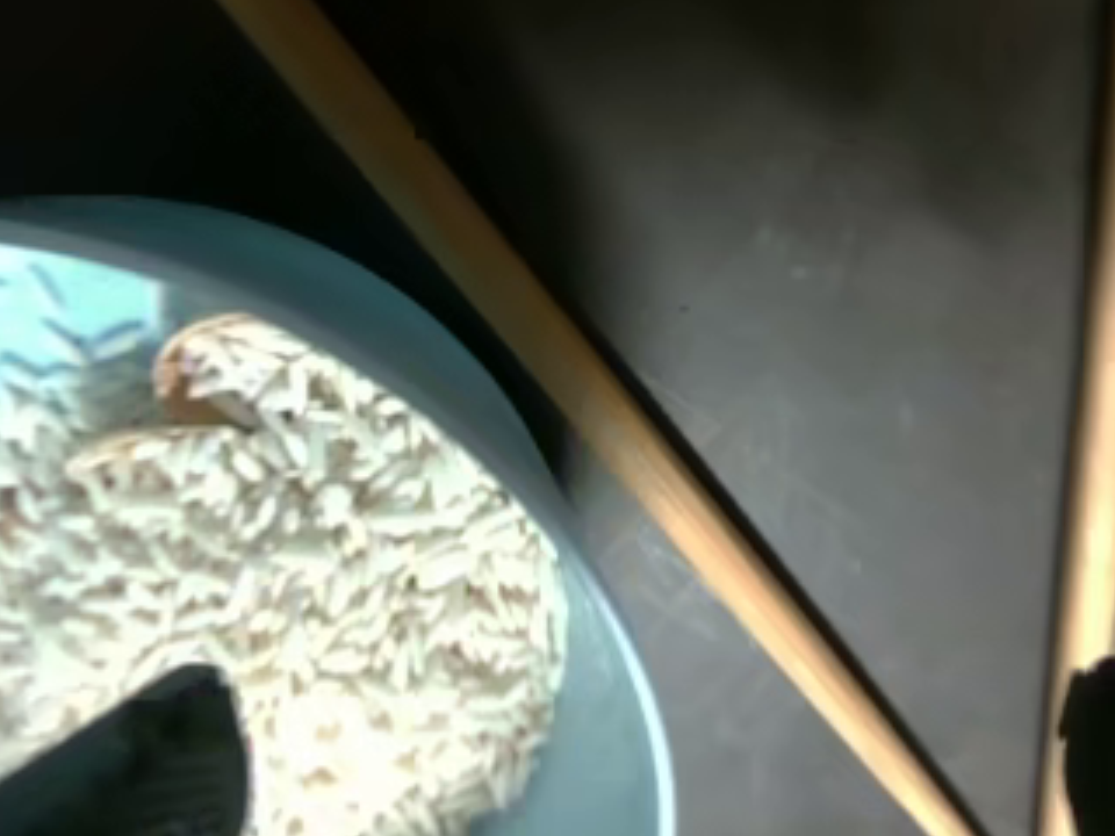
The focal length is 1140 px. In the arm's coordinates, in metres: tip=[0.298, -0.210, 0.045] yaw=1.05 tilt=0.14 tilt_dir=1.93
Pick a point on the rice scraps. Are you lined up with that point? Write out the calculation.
Rice scraps: at (186, 562)
Spot straight below the gripper: (604, 457)
Offset right in the image ≈ -0.052 m
Offset up in the image ≈ -0.011 m
Image right, in the arm's axes = (cos(yaw), sin(yaw)) = (cos(1.05), sin(1.05)) = (0.498, 0.867)
Image up, in the arm's axes = (-sin(yaw), cos(yaw)) = (-0.867, 0.498)
Move = offset right · image right + offset up · image up = -0.052 · (0.498, 0.867) + (-0.011) · (-0.867, 0.498) = (-0.016, -0.051) m
New position = tip + move = (0.298, -0.210) + (-0.016, -0.051) = (0.282, -0.261) m
Length of the move = √((-0.016)² + (-0.051)²) = 0.053 m
Lined up (within 0.02 m)? 0.053 ≥ 0.02, so no
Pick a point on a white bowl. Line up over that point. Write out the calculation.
White bowl: at (566, 635)
Spot straight below the gripper: (604, 457)
Offset right in the image ≈ -0.005 m
Offset up in the image ≈ -0.024 m
Image right, in the arm's axes = (cos(yaw), sin(yaw)) = (cos(1.05), sin(1.05)) = (0.498, 0.867)
Image up, in the arm's axes = (-sin(yaw), cos(yaw)) = (-0.867, 0.498)
Move = offset right · image right + offset up · image up = -0.005 · (0.498, 0.867) + (-0.024) · (-0.867, 0.498) = (0.018, -0.016) m
New position = tip + move = (0.298, -0.210) + (0.018, -0.016) = (0.316, -0.226) m
Length of the move = √(0.018² + (-0.016)²) = 0.024 m
Lined up before the move (within 0.02 m)? 0.024 ≥ 0.02, so no
